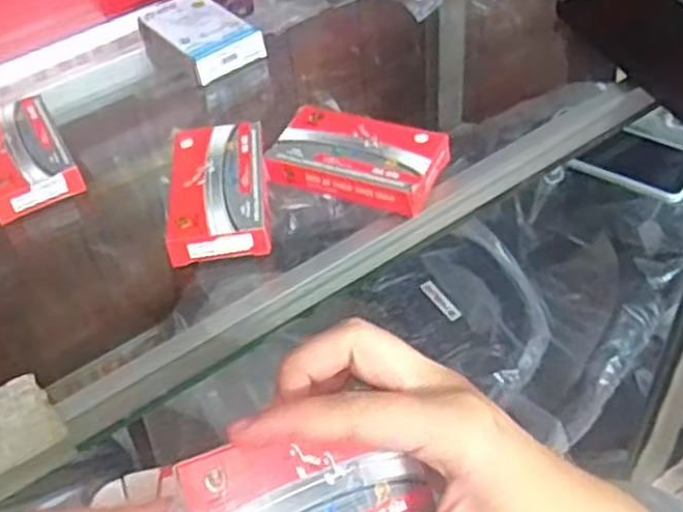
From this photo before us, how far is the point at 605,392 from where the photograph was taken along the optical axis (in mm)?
713

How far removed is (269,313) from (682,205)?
1.707ft

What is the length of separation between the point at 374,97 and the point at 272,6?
29.8cm

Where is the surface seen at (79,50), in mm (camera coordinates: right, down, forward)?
(-228, -179, 656)

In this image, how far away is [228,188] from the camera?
1.484 ft

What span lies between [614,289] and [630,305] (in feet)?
0.17

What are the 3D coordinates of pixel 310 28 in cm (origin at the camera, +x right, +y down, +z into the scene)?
(-3.6, -26.0, 86.6)

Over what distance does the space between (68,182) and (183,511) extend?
27.9cm

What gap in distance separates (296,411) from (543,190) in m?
0.64

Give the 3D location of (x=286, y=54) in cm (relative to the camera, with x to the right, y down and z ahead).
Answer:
(-6.5, -23.6, 88.8)

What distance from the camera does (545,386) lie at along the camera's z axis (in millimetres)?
730

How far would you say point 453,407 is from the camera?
285 mm

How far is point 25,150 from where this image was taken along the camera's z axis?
1.619 ft

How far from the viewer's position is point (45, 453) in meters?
0.37

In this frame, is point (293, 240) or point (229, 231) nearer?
point (229, 231)

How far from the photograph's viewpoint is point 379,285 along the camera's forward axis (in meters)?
0.79

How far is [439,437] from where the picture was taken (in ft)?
0.92

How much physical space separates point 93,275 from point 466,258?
1.350 ft

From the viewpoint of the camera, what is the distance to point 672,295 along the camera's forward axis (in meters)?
0.73
